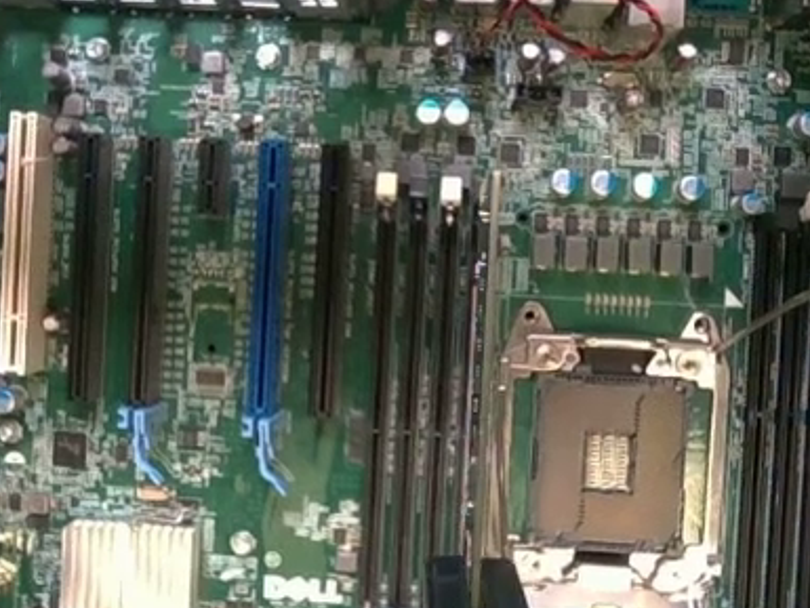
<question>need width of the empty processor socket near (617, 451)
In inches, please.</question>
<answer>About 1.9 inches.</answer>
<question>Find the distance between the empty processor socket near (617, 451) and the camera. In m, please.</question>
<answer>The depth is 0.276 meters.</answer>
